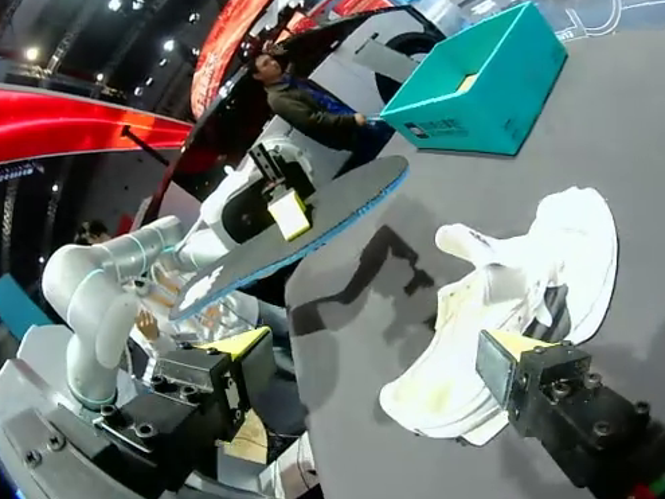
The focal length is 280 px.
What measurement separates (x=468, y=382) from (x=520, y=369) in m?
0.143

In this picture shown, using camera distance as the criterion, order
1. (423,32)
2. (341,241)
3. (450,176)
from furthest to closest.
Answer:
(423,32), (341,241), (450,176)

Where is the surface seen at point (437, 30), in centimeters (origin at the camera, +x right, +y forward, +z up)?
(104.6, 225.7, 237.7)

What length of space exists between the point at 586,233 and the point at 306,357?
1.937ft

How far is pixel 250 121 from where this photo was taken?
2405 mm

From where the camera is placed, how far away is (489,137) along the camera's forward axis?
381 mm

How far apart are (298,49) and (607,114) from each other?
2649mm

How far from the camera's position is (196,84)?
14.919 ft

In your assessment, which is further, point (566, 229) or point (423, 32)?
point (423, 32)

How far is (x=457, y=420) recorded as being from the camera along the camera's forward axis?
0.596 feet

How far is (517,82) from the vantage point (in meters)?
0.322

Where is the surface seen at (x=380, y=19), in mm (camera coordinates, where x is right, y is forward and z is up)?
(389, 2132, 2282)

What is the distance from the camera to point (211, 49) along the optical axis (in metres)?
4.340

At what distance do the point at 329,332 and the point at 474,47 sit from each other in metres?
0.758

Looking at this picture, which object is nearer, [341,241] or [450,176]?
[450,176]

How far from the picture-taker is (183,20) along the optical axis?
155.03 inches

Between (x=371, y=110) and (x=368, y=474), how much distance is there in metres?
2.728

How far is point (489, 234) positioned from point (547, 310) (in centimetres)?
20.2

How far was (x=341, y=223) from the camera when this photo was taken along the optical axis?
0.613 feet

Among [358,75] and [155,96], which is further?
[155,96]

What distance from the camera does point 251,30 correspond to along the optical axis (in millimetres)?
4323

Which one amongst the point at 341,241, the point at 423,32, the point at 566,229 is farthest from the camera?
the point at 423,32

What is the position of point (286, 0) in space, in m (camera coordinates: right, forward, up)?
(-1.202, 4.171, 5.044)
